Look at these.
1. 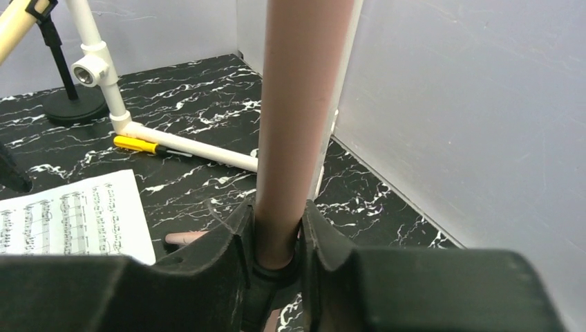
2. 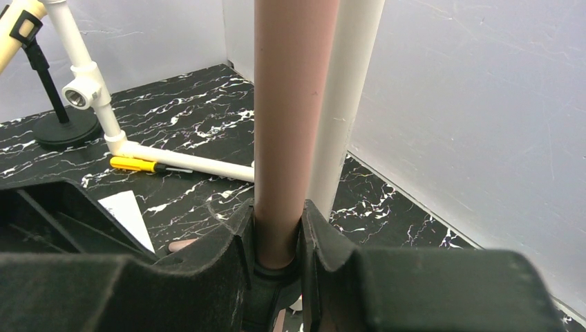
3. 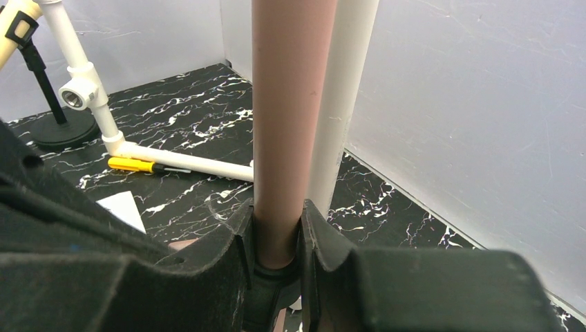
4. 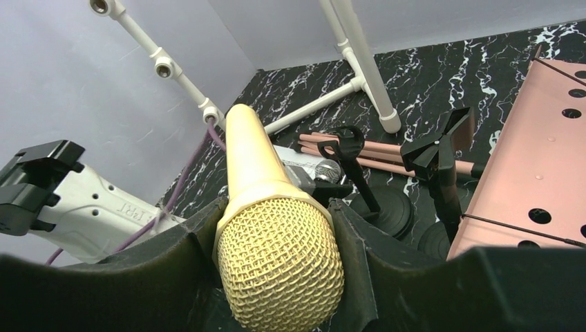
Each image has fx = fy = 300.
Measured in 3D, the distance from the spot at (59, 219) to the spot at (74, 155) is 7 centimetres.
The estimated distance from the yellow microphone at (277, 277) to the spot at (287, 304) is 1 centimetre.
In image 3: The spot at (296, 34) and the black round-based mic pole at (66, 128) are 67 centimetres apart.
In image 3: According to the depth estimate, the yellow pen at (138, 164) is 52 centimetres from the camera.
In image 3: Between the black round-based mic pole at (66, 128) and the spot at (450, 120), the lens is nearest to the spot at (450, 120).
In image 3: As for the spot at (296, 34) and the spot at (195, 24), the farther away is the spot at (195, 24).
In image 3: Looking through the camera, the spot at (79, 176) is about 51 centimetres away.
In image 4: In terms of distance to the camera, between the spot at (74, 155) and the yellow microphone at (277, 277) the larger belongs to the spot at (74, 155).
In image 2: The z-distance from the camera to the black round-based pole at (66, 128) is 57 centimetres.
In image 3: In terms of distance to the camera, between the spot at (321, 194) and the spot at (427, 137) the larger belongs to the spot at (427, 137).
